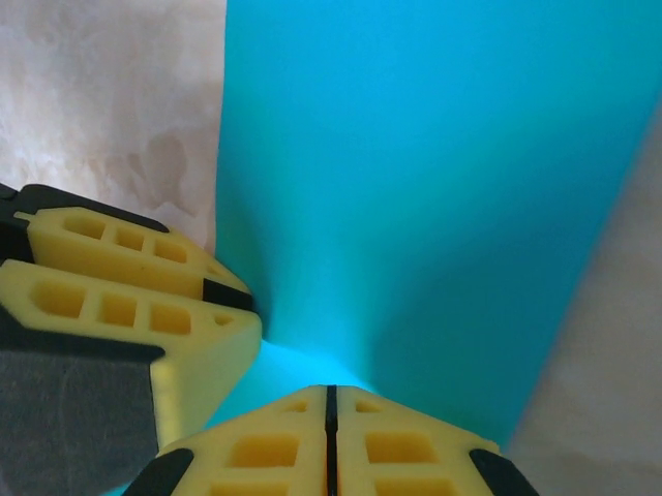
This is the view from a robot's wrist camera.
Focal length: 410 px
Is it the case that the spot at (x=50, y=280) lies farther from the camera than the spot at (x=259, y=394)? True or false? False
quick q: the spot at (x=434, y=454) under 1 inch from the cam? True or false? False
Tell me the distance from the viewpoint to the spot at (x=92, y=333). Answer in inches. 3.2 inches, roughly.
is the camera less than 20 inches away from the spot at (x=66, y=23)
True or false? True
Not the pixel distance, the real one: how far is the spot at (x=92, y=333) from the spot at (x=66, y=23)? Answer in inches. About 6.0 inches, straight-line.
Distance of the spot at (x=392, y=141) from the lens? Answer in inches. The spot at (x=392, y=141) sits about 3.4 inches away.
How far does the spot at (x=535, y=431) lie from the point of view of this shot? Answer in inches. Approximately 3.1 inches.
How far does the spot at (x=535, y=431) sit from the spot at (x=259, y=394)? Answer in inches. About 3.4 inches.
